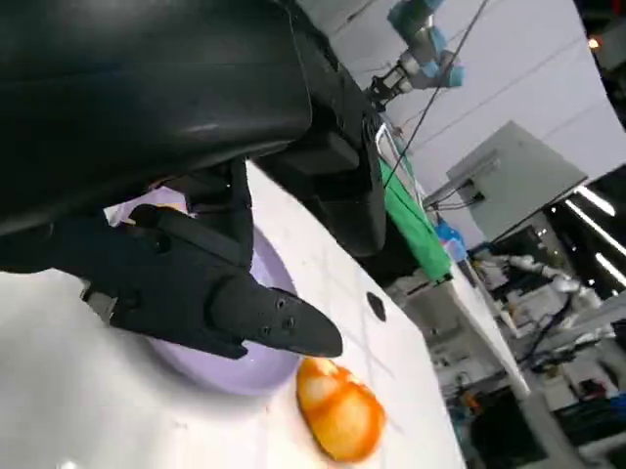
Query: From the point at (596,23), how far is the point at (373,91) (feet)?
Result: About 14.2 feet, straight-line.
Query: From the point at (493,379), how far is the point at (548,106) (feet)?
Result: About 5.7 feet, straight-line.
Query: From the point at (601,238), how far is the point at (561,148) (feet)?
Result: About 10.8 feet, straight-line.
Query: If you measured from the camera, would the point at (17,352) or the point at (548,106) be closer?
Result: The closer one is the point at (17,352).
